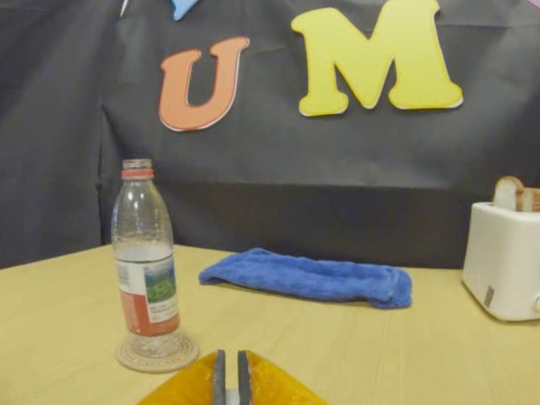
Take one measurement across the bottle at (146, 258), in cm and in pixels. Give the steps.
Actual size ≈ 5.2 cm
Edge pixels: (116, 262), (172, 256)
Apparent size = √((172 - 116)² + (262 - 256)²) = 56 px
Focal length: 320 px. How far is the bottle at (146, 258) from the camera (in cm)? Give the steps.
Depth = focal length × actual size / apparent size = 320 × 5.2 / 56 = 29.7 cm
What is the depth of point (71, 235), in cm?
105.6
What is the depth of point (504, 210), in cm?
34.9
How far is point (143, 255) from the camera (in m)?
0.278
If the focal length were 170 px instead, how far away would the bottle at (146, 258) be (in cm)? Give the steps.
Depth = focal length × actual size / apparent size = 170 × 5.2 / 56 = 15.8 cm
